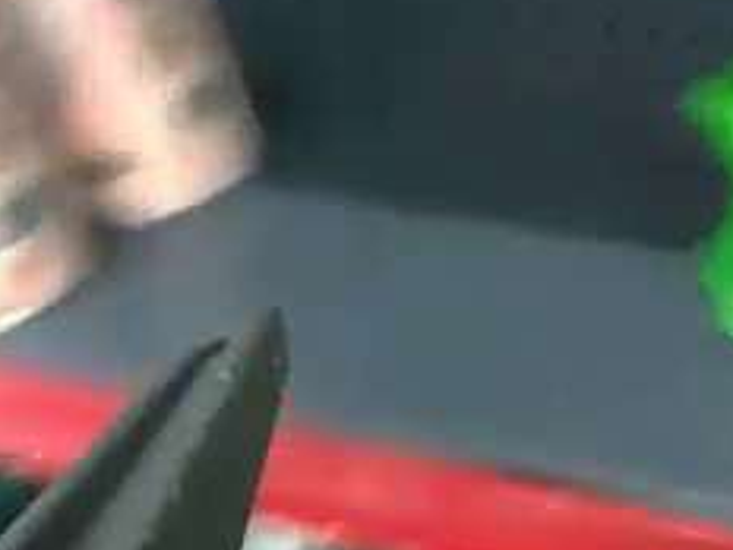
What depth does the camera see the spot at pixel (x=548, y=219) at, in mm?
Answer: ~474 millimeters
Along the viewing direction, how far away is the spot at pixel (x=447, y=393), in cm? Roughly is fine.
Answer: ~39 centimeters
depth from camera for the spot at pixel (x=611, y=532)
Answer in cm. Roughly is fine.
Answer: ~34 centimeters
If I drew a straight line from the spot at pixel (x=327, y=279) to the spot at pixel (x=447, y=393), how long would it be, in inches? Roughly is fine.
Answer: ~4 inches
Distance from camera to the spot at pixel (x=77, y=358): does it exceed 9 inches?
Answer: yes
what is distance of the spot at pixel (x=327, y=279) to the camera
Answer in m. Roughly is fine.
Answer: ~0.46 meters
